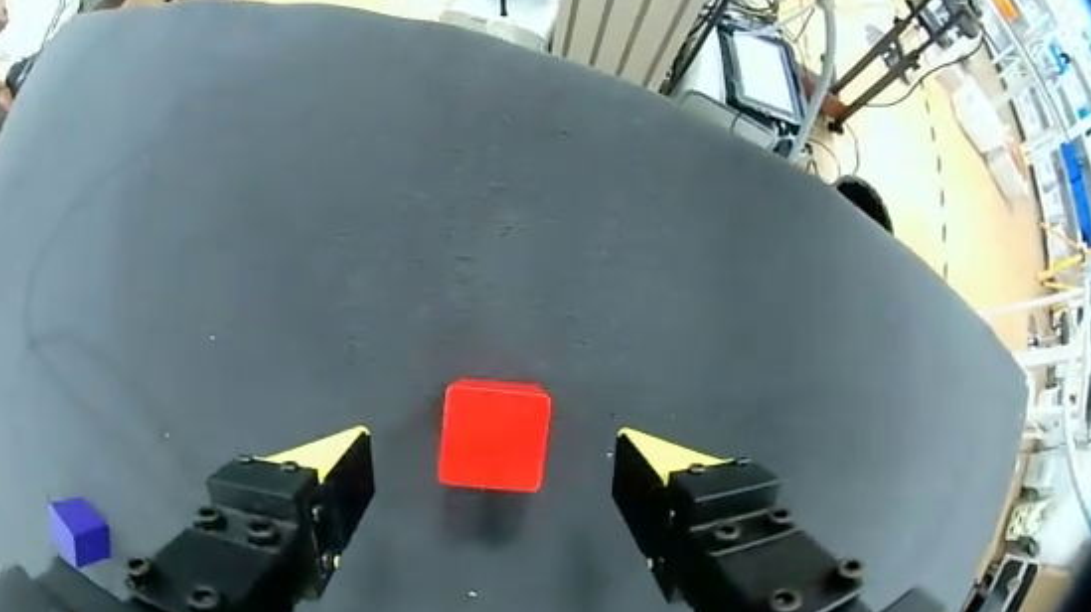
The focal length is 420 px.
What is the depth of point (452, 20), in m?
0.690
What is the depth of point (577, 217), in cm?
15.5
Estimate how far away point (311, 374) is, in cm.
14.7
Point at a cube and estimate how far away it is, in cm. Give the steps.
Location: (495, 430)
Endpoints: (441, 430), (546, 440)
Size in the image = √((546 − 441)² + (440 − 430)²) = 105 px
Actual size ≈ 3.0 cm
Depth = focal length × actual size / size in the image = 420 × 3.0 / 105 = 12.0 cm
